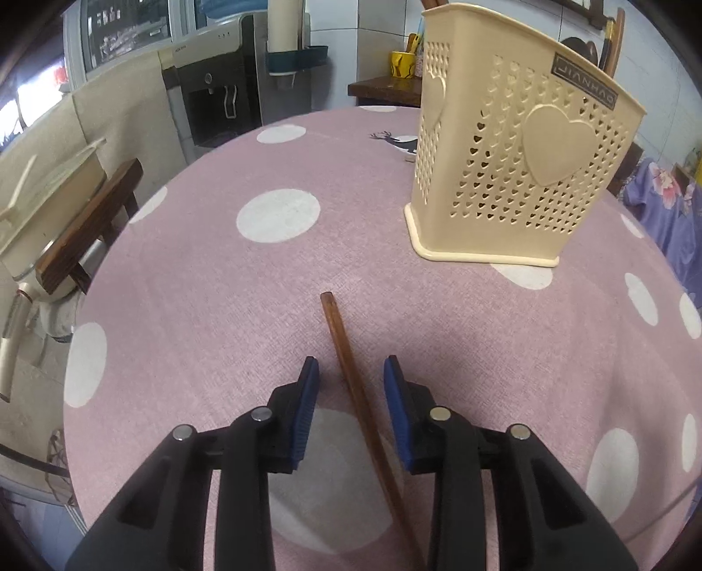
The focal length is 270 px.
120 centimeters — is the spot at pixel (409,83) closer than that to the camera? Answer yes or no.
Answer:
yes
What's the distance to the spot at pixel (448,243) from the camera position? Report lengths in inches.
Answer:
6.4
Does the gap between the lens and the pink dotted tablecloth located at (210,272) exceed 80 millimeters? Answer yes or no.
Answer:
yes
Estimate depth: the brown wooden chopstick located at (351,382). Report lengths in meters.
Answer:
0.124
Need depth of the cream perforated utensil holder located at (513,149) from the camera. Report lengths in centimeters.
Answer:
10.2
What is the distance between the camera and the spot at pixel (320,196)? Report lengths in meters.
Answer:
0.215
